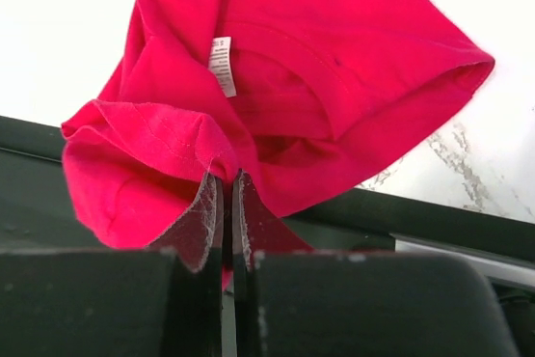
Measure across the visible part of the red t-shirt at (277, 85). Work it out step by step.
Real span ≈ 24.8 cm
Edge pixels: (105, 85), (480, 85)
Span in the image = 480 - 105 = 375 px
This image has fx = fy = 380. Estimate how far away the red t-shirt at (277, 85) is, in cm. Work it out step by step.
Depth = focal length × real span / span in the image = 380 × 24.8 / 375 = 25.1 cm
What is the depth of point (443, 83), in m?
0.227
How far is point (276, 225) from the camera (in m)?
0.094
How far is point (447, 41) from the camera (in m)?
0.225
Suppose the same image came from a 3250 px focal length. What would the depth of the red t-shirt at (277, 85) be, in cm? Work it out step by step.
Depth = focal length × real span / span in the image = 3250 × 24.8 / 375 = 214.9 cm
